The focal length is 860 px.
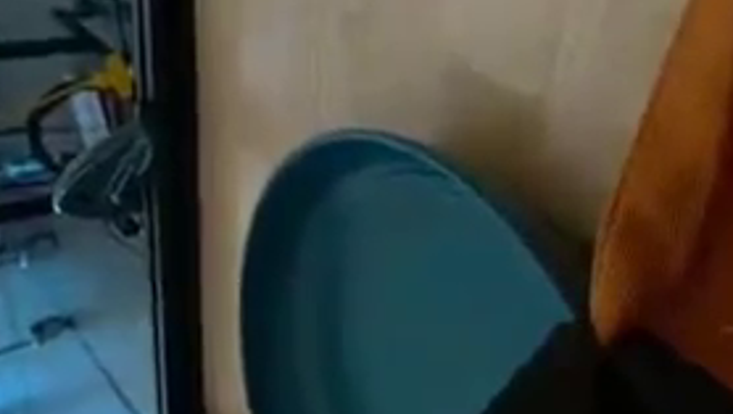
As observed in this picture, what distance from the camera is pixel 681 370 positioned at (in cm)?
8.5

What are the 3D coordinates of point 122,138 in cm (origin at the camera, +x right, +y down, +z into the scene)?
(-10.7, -3.1, 40.8)

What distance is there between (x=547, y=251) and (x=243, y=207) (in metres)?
0.21

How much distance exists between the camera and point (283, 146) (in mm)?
329

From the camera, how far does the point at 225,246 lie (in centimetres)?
39.4

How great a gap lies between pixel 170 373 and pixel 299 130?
19.4 cm

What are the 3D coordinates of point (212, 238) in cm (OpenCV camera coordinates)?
(-6.8, 1.4, 40.7)

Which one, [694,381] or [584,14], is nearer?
[694,381]

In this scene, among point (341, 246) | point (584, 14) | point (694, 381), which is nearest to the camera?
point (694, 381)

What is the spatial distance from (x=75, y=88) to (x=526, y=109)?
7.943 ft

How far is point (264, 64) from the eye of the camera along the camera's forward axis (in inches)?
12.96

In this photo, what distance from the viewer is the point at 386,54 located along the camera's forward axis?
0.26 meters

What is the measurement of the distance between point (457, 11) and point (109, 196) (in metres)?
0.26

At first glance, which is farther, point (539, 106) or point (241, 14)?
point (241, 14)

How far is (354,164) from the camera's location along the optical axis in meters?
0.25

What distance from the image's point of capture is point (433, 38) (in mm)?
240

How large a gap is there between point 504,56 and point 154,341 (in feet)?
0.99

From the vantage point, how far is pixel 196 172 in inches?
15.99

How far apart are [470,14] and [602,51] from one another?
4.7cm

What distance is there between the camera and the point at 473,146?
23.4 cm

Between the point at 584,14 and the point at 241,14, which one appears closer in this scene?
the point at 584,14

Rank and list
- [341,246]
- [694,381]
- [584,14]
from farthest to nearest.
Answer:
[341,246] → [584,14] → [694,381]

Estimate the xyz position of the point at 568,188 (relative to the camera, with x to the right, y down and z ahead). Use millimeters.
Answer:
(50, -5, 206)
